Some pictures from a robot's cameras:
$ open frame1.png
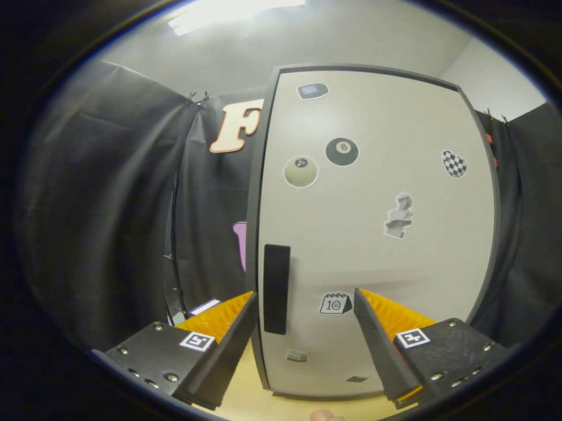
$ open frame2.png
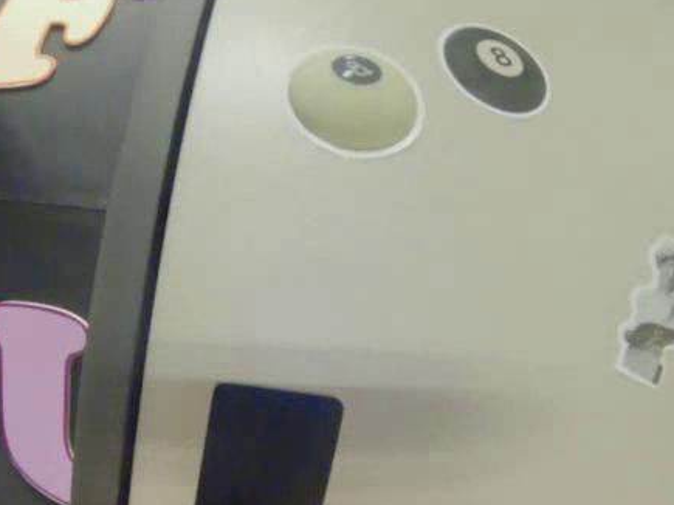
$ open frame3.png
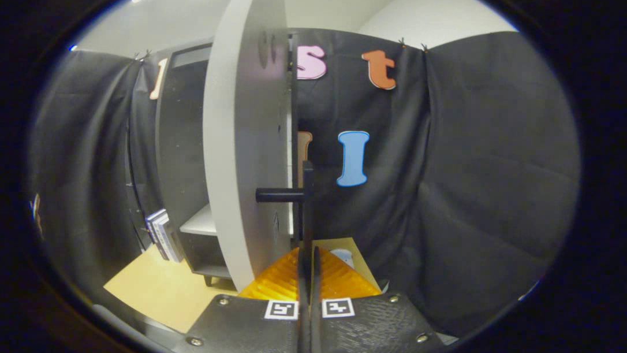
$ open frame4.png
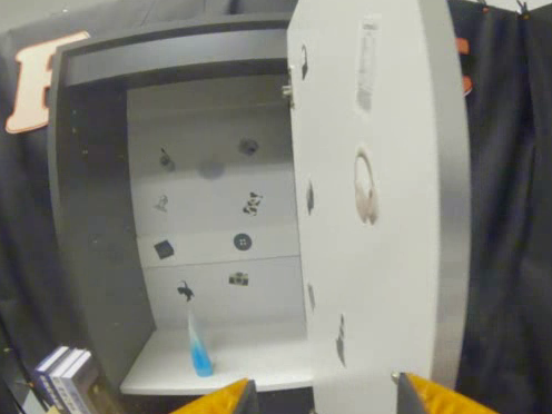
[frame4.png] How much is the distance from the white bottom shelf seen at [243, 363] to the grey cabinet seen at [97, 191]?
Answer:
16.9in
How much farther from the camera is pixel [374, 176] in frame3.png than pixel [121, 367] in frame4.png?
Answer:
16.7in
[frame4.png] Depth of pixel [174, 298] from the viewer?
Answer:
30.3in
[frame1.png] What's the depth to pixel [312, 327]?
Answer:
7.7in
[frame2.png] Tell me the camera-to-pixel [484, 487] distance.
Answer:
5.3in
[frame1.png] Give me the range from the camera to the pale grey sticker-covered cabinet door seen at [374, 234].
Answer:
7.4in
